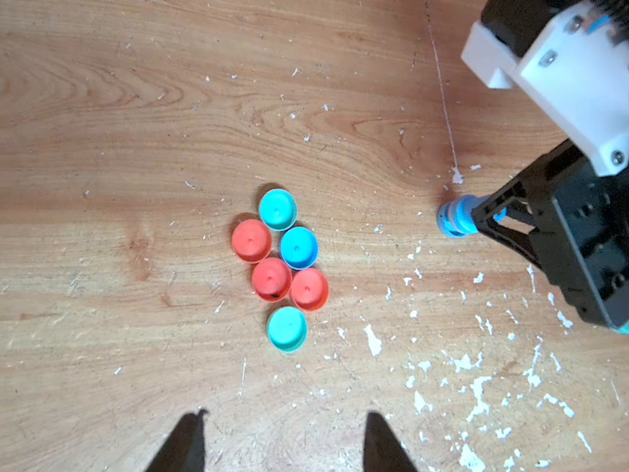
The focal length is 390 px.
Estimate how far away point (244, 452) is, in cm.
24.0
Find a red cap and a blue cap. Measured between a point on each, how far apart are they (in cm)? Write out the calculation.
Red cap: pixel (271, 278), depth ≈ 25.7 cm
Blue cap: pixel (279, 205), depth ≈ 26.5 cm
Offset across the image ≈ 4.5 cm
Depth offset = 26.5 - 25.7 = 0.8 cm
Distance = √(offset across the image² + depth offset²) = √(4.5² + 0.8²) = 4.6 cm
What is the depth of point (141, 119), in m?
0.25
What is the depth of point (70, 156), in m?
0.24
